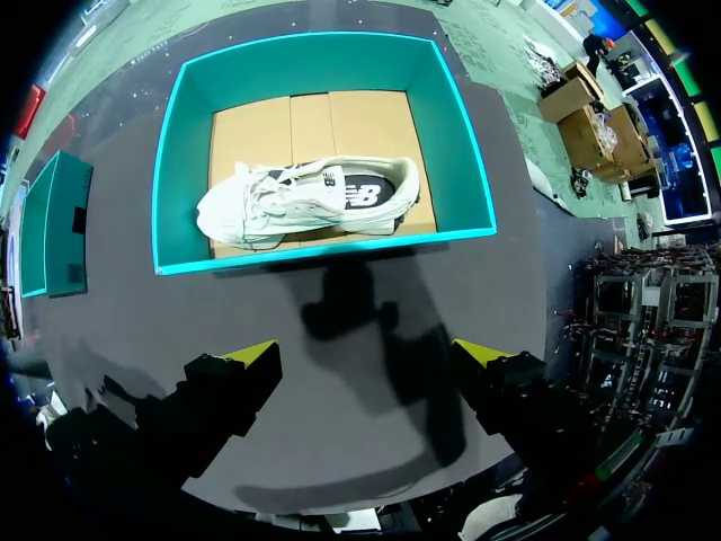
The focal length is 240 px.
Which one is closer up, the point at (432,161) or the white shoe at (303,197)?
The white shoe at (303,197).
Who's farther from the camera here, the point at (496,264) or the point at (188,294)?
The point at (496,264).
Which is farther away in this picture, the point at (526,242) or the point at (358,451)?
The point at (526,242).
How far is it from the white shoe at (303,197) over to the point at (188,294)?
About 10.0 inches.
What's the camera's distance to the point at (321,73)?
About 11.4 inches.
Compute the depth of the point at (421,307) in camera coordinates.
About 14.3 inches.
